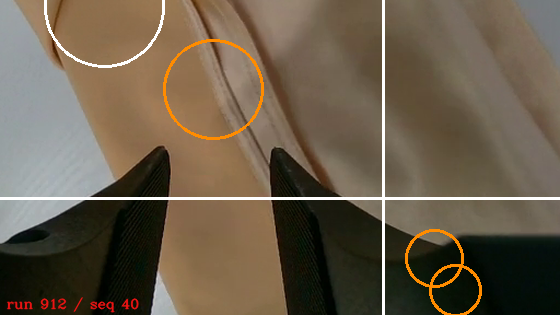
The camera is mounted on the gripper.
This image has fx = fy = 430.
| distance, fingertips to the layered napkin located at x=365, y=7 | 8.0 centimeters |
